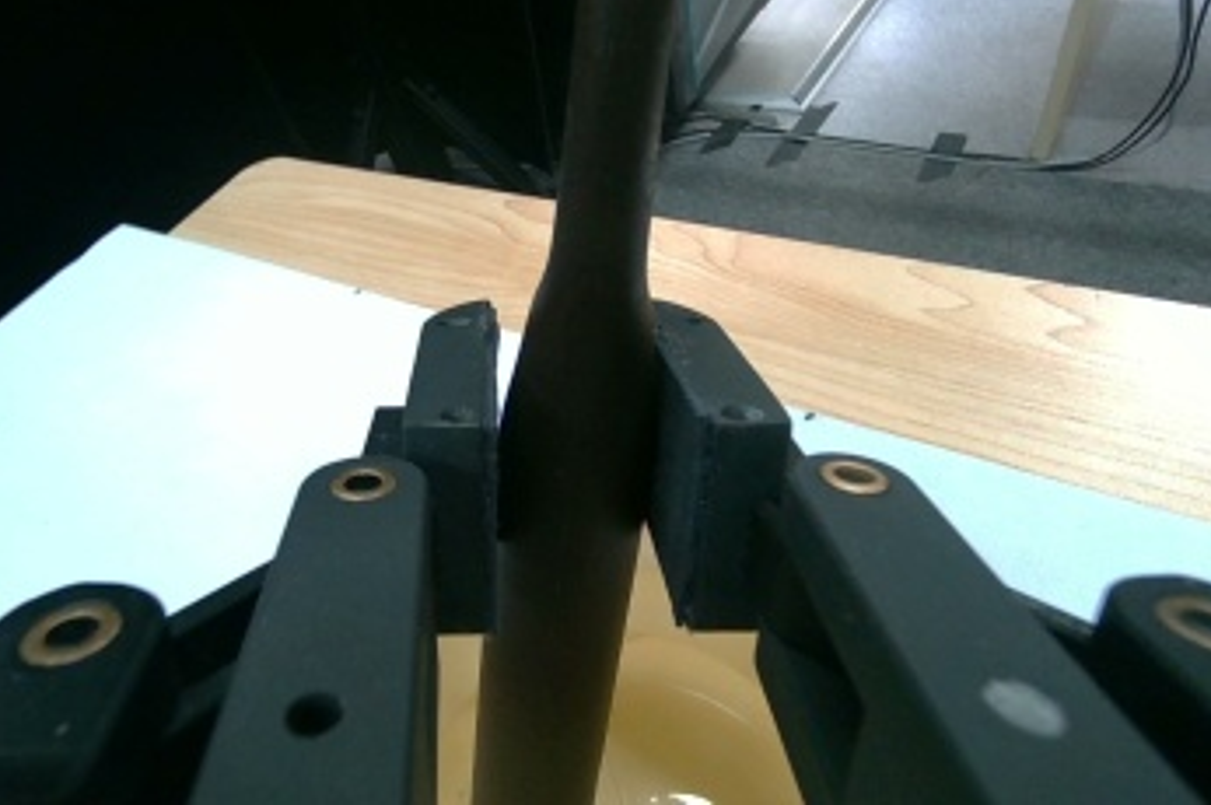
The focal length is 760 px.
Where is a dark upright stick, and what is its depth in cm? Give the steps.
Location: (593, 316)
Endpoints: (517, 379), (656, 393)
Span in pixels = √((656 - 517)² + (393 - 379)²) = 140 px
Physical span ≈ 1.6 cm
Distance from the camera = focal length × physical span / span in pixels = 760 × 1.6 / 140 = 8.7 cm
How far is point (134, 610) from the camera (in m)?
0.062
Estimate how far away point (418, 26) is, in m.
1.265
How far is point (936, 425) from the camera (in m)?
0.249
